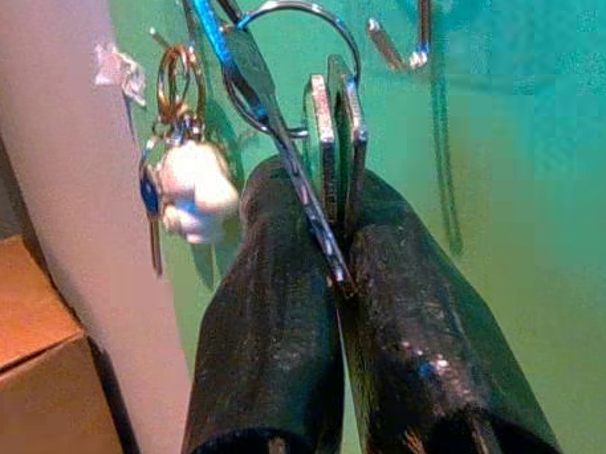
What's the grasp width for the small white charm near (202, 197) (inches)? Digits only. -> 1.1
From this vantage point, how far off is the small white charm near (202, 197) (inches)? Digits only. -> 7.7
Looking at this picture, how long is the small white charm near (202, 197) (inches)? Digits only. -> 1.6
